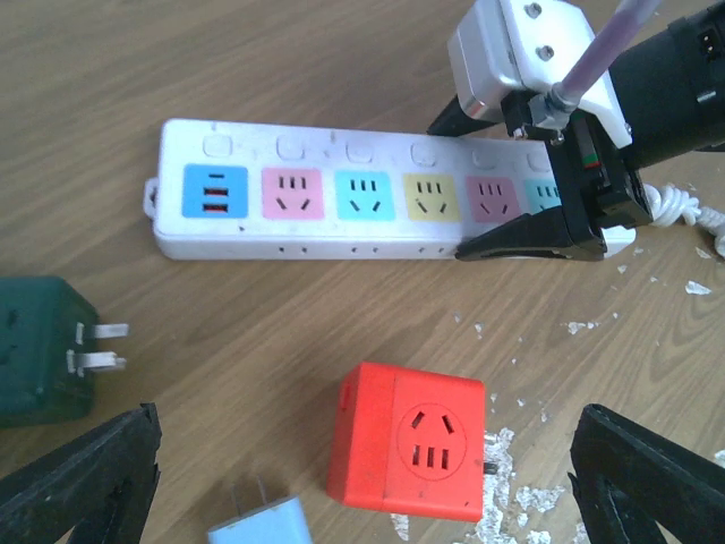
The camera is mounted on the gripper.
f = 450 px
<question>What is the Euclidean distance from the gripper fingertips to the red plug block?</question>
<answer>9.9 cm</answer>
